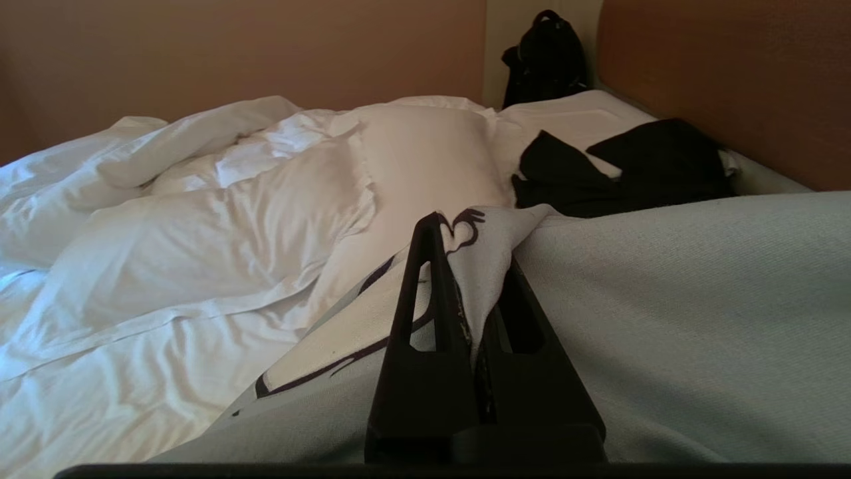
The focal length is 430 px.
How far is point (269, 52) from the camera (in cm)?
213.5
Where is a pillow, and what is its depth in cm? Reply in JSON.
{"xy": [205, 253], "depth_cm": 85.8}
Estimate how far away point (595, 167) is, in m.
0.989
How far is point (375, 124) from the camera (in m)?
1.086
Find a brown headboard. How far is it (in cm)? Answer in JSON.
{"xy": [734, 65], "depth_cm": 92.1}
